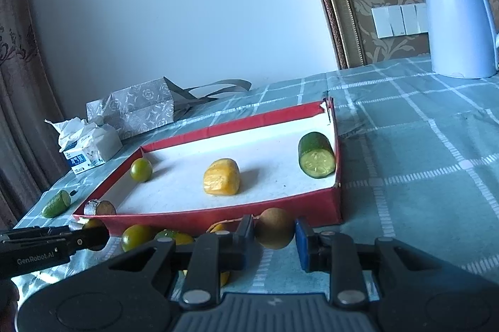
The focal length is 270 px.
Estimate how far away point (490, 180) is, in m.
0.17
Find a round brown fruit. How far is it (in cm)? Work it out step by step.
Location: (274, 229)
Edges: (274, 207), (274, 249)
Size in pixels = 249 − 207 = 42 px
Physical size ≈ 2.1 cm
Distance = focal length × physical size ÷ size in pixels = 270 × 2.1 ÷ 42 = 13.5 cm
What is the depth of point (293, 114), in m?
0.35
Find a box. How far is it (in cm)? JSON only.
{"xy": [262, 143], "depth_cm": 35.2}
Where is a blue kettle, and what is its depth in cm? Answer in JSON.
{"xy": [465, 41], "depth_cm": 35.3}
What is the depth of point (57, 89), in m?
0.95
